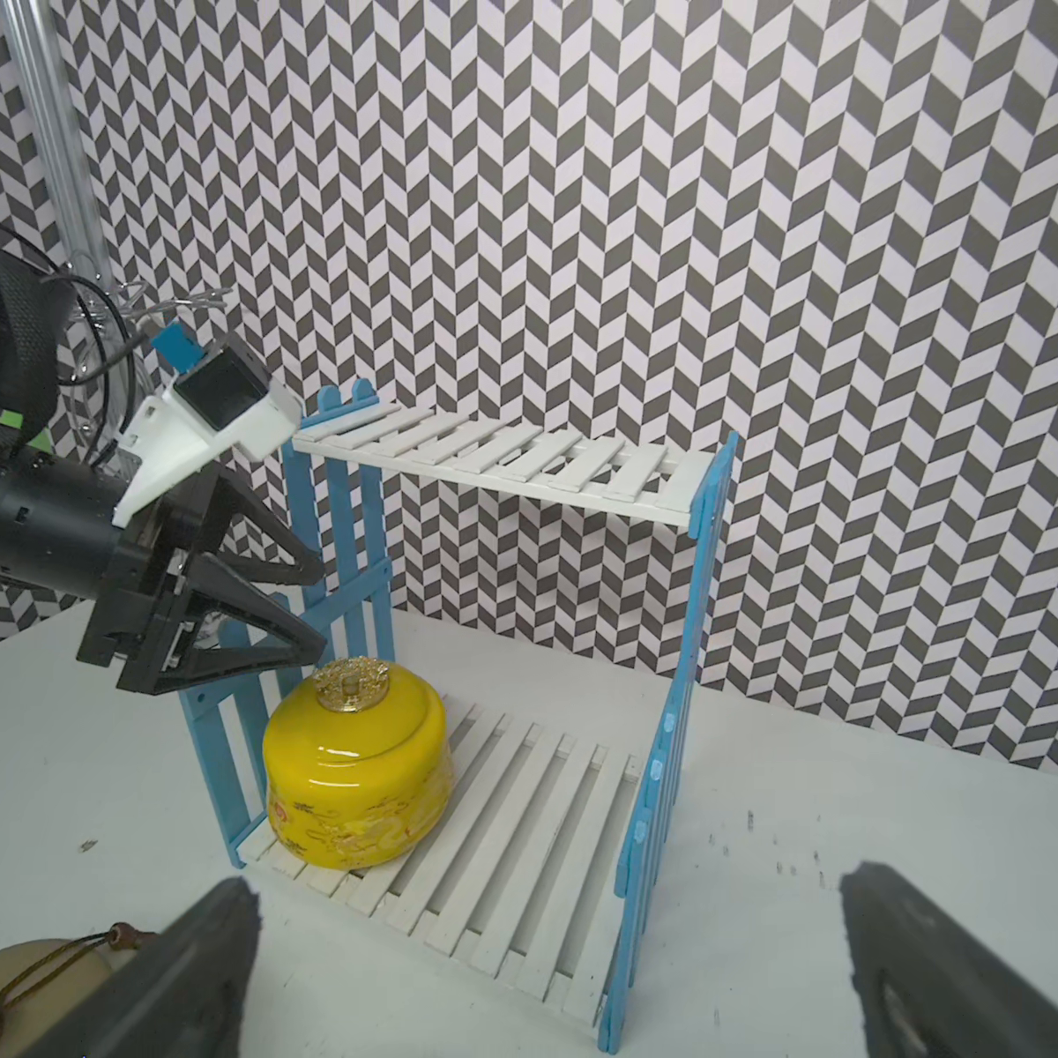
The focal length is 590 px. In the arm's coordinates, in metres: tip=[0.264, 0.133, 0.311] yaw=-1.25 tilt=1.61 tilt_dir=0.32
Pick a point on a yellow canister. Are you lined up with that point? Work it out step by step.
Yellow canister: at (360, 786)
Going straight down, the gripper lands: below the picture
Offset right in the picture: about -0.092 m
Offset up in the picture: about 0.223 m
Picture right, in the arm's axes = (cos(yaw), sin(yaw)) = (cos(-1.25), sin(-1.25)) = (0.315, -0.949)
Picture up, in the arm's axes = (-sin(yaw), cos(yaw)) = (0.949, 0.315)
Move = offset right * picture right + offset up * picture up = -0.092 * (0.315, -0.949) + 0.223 * (0.949, 0.315) = (0.183, 0.158) m
New position = tip + move = (0.264, 0.133) + (0.183, 0.158) = (0.447, 0.291) m
Distance to move = sqrt(0.183^2 + 0.158^2) = 0.242 m
Lined up (within 0.02 m)? 0.242 >= 0.02, so no
